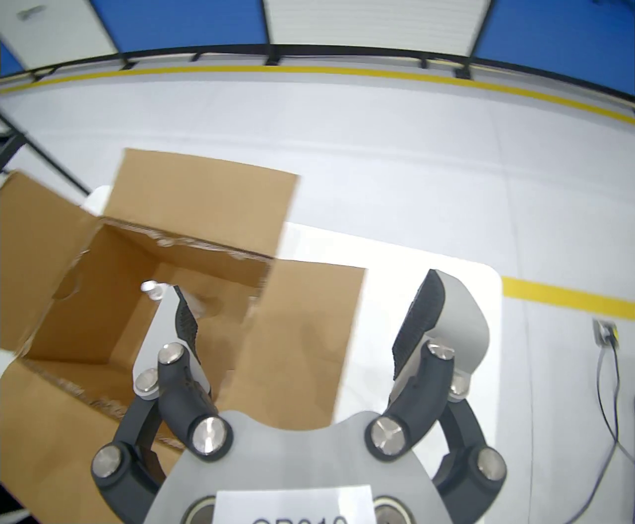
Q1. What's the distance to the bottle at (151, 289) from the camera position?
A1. 13.1 in

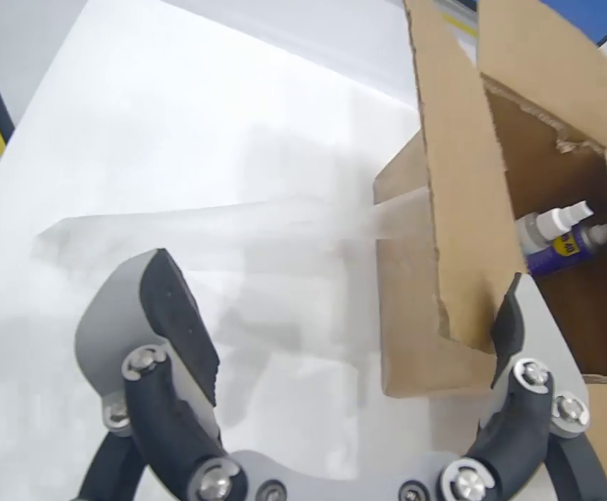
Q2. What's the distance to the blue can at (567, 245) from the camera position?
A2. 14.1 in

